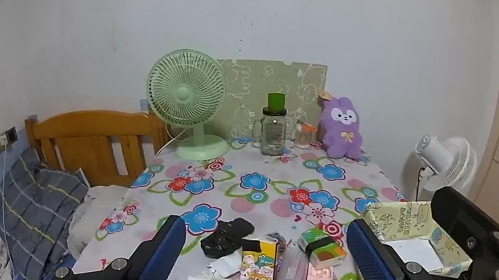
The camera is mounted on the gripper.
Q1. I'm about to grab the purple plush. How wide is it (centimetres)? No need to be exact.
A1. Around 13 cm across.

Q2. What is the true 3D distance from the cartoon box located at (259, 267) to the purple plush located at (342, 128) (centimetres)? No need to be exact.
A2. About 53 cm apart.

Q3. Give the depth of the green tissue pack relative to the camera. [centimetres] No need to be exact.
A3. Maybe 33 cm.

